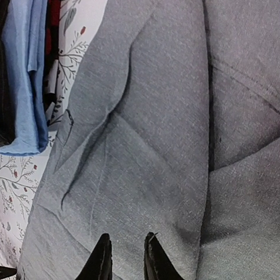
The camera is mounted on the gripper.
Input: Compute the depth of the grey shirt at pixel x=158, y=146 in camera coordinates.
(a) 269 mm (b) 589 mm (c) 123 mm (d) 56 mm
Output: c
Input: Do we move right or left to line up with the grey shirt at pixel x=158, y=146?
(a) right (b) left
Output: a
